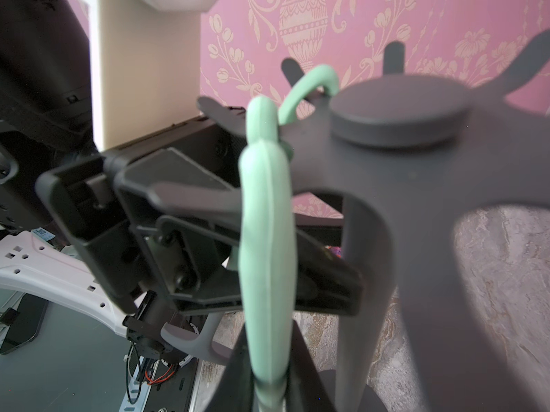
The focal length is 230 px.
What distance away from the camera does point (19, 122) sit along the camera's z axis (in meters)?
0.114

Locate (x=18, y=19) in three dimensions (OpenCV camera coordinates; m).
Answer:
(-0.114, -0.077, 0.097)

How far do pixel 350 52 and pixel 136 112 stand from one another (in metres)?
0.432

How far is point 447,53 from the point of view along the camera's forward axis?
1.347 ft

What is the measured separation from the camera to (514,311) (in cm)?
37.9

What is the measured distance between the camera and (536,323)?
14.28 inches

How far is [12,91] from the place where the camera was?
0.348 feet

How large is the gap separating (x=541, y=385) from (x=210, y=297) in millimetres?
471

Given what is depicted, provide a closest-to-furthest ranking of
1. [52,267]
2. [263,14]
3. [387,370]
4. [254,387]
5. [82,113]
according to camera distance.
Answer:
[254,387] → [82,113] → [52,267] → [387,370] → [263,14]

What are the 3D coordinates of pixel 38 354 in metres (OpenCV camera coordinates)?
(-0.487, 0.285, 0.464)

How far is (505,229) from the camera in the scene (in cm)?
48.3

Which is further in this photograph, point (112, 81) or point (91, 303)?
point (91, 303)

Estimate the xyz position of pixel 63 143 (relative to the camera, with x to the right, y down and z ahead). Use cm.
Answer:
(-12.0, -3.3, 12.6)

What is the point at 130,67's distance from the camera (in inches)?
3.08

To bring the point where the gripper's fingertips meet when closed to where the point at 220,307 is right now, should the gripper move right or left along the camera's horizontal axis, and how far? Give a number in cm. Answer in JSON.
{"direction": "left", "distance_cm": 2.0}

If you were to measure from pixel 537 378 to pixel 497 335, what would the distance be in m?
0.053

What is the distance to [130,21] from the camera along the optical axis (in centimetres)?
7.1

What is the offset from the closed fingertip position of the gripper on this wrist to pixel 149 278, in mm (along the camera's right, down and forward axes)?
(-54, -19, 7)

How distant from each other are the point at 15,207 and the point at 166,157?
156mm

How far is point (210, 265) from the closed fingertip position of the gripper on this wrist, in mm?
36

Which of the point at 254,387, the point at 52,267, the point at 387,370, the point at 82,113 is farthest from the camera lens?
the point at 387,370

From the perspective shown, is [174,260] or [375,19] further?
[375,19]

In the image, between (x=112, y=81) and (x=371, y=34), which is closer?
(x=112, y=81)

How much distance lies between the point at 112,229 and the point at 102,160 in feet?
0.079

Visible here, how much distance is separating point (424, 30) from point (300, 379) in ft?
1.691

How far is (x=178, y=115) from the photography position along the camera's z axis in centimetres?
10.5

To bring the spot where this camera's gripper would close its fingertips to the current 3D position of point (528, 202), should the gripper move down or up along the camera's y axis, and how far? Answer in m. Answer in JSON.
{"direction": "up", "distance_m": 0.050}
